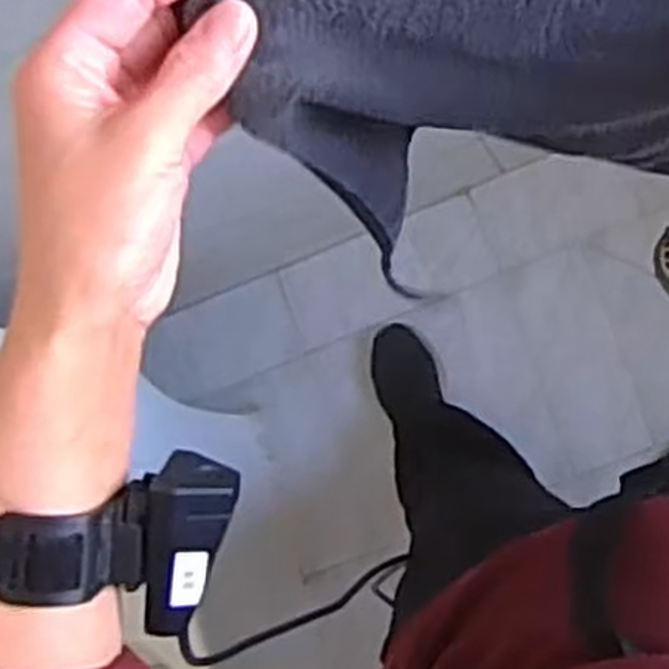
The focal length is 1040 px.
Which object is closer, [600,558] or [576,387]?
[600,558]

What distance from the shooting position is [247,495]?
59.25 inches

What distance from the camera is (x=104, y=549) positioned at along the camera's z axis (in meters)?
0.39

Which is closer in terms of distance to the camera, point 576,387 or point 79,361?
point 79,361

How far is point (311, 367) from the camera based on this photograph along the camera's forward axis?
4.789 feet

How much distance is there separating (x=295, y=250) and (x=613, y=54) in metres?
1.09

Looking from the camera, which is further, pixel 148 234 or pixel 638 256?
pixel 638 256

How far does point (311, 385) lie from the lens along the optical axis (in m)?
1.45

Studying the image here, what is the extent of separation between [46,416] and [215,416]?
111.1cm

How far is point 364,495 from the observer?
1.32 m

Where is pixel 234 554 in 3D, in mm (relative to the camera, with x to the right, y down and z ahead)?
(-141, 313, 1485)

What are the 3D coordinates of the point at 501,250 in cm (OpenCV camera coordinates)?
(22.3, -11.1, 139.4)

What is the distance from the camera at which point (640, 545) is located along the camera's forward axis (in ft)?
1.52

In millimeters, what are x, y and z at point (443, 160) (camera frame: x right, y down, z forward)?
(144, -224, 1387)

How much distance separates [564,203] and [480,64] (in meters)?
0.96

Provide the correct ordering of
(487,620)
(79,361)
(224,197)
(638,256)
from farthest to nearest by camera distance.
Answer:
1. (224,197)
2. (638,256)
3. (487,620)
4. (79,361)

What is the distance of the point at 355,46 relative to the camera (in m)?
0.41

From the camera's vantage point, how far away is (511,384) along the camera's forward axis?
137.4 centimetres

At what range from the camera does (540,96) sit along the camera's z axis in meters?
0.45

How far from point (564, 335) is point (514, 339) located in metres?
0.07

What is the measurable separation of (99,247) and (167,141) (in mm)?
43

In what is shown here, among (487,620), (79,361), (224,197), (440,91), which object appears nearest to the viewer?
(79,361)

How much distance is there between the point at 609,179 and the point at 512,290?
0.19m
